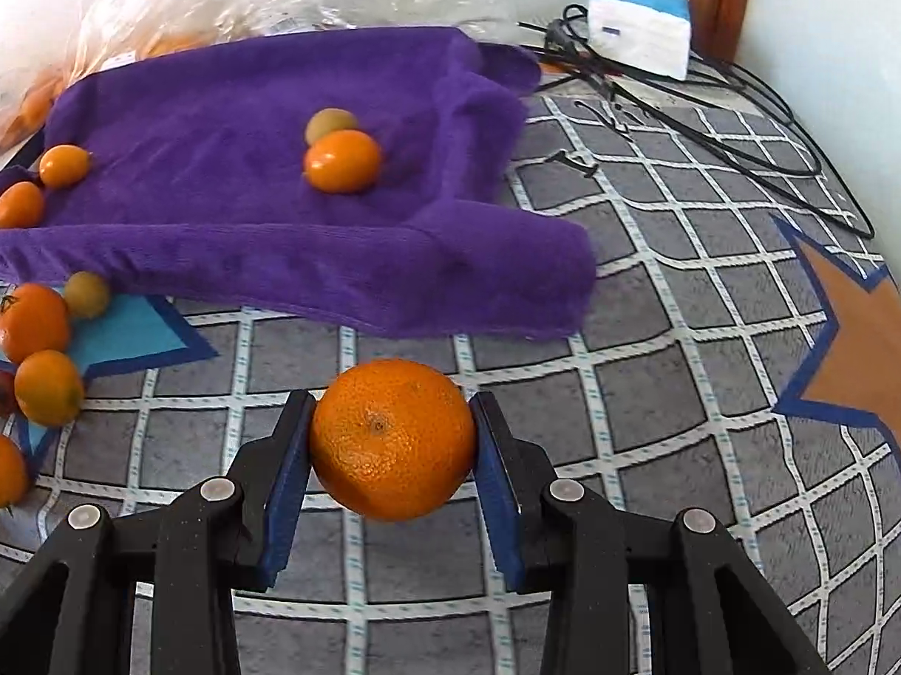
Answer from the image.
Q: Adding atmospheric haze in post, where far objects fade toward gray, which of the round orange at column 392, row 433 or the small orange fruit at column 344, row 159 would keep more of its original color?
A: the round orange
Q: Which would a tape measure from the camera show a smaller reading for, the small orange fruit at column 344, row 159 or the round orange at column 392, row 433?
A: the round orange
